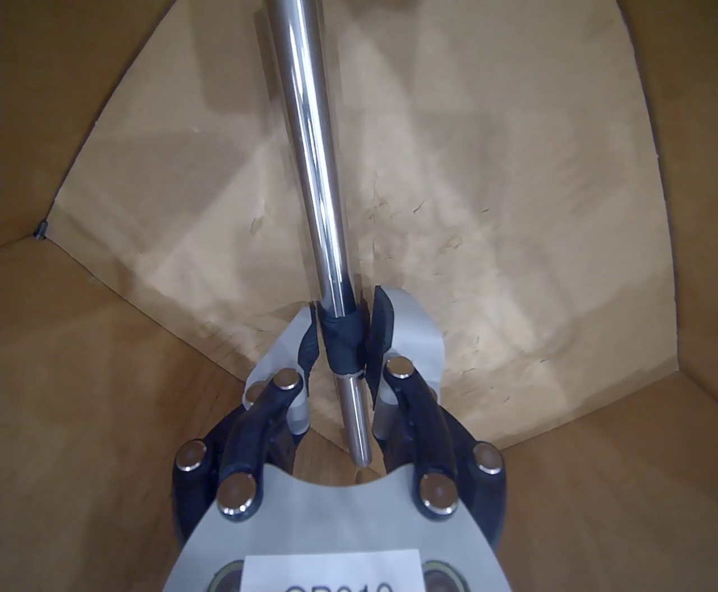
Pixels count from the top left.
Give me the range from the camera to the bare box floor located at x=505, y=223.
0.11 meters
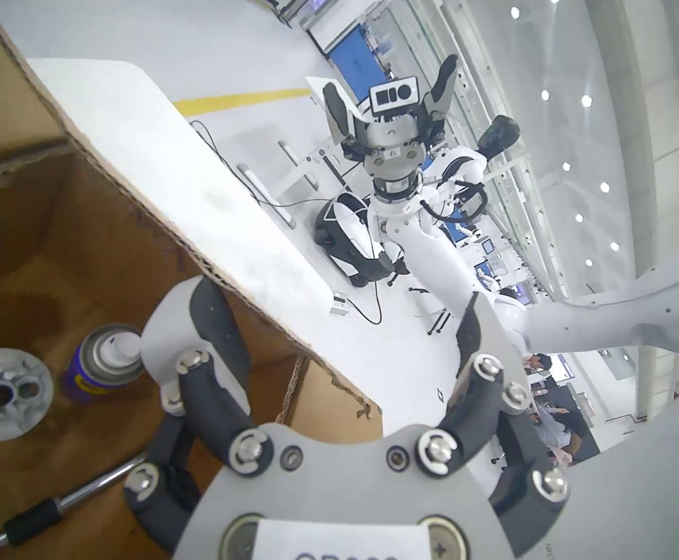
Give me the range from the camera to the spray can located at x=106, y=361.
0.16 meters
